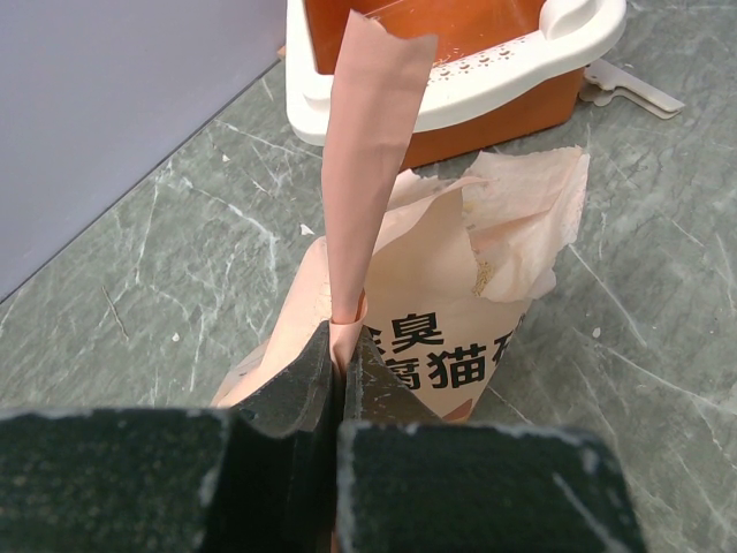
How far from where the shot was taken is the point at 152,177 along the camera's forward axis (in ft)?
2.07

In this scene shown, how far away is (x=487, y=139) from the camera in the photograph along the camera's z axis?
0.44 meters

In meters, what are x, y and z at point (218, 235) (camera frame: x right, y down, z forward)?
(-0.174, -0.051, 0.527)

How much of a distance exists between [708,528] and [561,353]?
0.424ft

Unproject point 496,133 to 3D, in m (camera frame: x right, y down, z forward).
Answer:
(0.124, -0.140, 0.430)

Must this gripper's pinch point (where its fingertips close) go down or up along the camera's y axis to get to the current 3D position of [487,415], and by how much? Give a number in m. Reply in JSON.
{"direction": "down", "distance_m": 0.083}

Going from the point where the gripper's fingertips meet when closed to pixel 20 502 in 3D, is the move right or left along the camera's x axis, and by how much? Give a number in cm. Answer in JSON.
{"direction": "left", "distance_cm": 1.8}

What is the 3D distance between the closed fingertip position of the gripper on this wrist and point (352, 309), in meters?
0.02

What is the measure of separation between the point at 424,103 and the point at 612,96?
210 mm

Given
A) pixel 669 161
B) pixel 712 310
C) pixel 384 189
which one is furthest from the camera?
pixel 669 161

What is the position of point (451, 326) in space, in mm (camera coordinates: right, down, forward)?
(36, 20, 193)

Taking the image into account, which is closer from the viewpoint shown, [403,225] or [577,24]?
[403,225]

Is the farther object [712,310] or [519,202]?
[712,310]

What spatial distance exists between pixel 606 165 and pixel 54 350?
2.053ft

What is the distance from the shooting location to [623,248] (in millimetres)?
359

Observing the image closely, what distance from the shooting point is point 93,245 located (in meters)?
0.60

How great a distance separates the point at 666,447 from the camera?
0.941 feet

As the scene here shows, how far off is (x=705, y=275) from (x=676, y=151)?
0.400 ft

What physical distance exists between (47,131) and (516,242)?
0.61 meters

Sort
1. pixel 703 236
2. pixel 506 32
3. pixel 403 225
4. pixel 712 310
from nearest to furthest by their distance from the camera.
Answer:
pixel 403 225 < pixel 712 310 < pixel 703 236 < pixel 506 32

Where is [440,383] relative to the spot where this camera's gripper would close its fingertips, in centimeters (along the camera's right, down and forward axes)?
(4.1, 3.2, 6.6)

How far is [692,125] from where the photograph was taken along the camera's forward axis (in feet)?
1.28

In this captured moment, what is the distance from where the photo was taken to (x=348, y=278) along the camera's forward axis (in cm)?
12.0

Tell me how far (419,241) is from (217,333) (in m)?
0.35

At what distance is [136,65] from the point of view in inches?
22.87

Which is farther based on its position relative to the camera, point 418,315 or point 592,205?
point 592,205

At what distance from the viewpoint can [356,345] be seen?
12.1 centimetres
